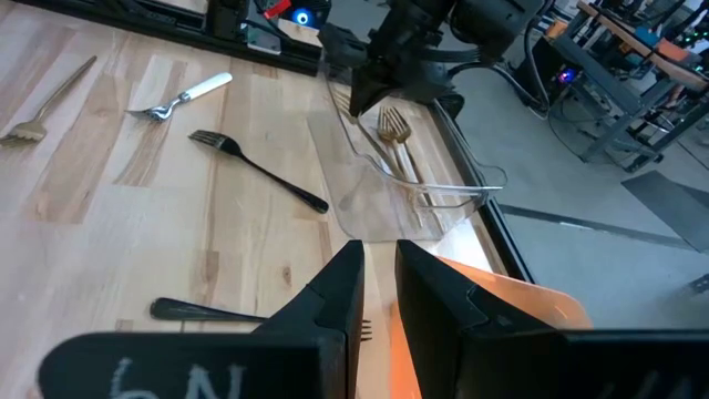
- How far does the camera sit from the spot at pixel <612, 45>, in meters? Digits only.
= 3.16
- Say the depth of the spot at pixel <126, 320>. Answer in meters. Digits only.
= 0.26
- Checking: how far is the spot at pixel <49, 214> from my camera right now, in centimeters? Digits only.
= 29
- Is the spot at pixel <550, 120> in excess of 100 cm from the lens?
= Yes
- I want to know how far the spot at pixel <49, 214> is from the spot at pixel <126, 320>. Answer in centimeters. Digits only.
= 12
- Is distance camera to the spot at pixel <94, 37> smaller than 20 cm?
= No
